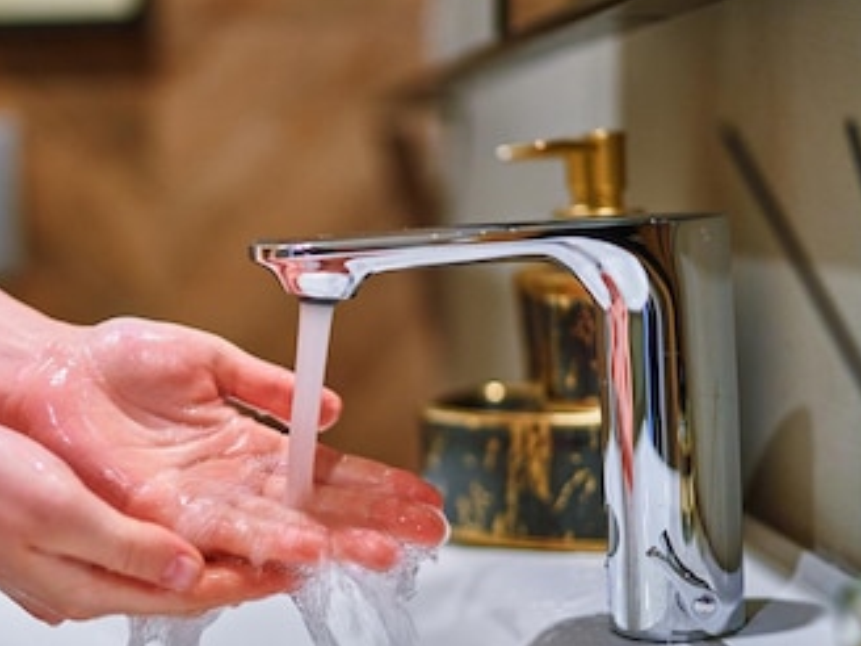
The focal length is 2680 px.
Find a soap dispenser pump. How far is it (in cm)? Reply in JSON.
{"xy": [584, 169], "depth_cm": 121.5}
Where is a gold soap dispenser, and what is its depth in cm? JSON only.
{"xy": [557, 287], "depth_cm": 125.5}
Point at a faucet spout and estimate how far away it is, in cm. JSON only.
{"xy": [636, 389], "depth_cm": 106.0}
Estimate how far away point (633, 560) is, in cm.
106.4
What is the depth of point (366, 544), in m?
1.02
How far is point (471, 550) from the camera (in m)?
1.25
